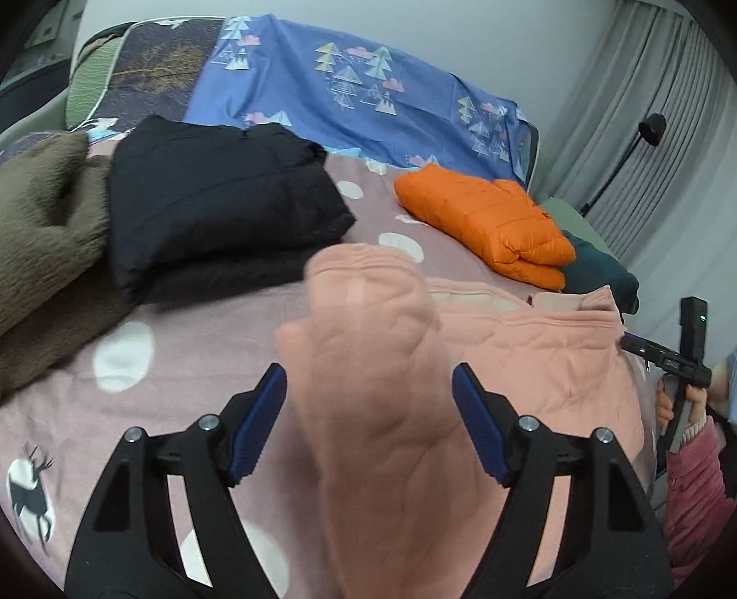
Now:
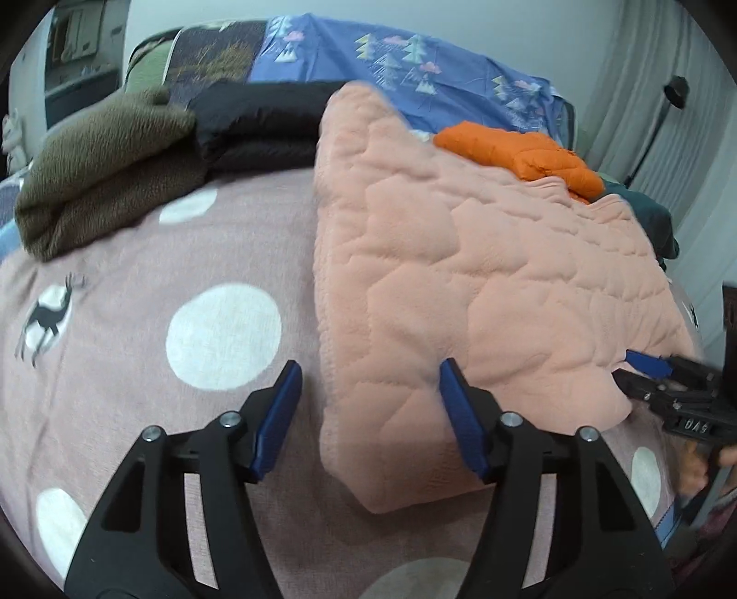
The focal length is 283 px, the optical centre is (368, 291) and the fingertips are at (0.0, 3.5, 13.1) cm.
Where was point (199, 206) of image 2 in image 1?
[136, 362]
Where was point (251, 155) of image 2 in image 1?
[186, 289]
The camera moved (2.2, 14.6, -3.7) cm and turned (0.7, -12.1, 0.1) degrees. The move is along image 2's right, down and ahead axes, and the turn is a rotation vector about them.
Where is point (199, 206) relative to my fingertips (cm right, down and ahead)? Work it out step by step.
Same point in image 1: (136, 362)
Lens distortion: too large to triangulate
Depth ≈ 23.7 cm
Right of the camera ≈ -16.9 cm
Down from the camera ≈ -8.5 cm
Offset = (right, down, depth) - fingertips = (-16.9, -8.5, 23.7) - (0.0, 3.5, 13.1) = (-16.9, -12.0, 10.6) cm
Between the fingers? no
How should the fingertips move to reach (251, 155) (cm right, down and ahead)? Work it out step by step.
Same point in image 1: (186, 289)
Lens distortion: too large to triangulate
Depth ≈ 26.1 cm
Right of the camera ≈ -12.7 cm
Down from the camera ≈ -14.6 cm
Offset = (right, down, depth) - fingertips = (-12.7, -14.6, 26.1) - (0.0, 3.5, 13.1) = (-12.7, -18.1, 13.0) cm
Between the fingers? no
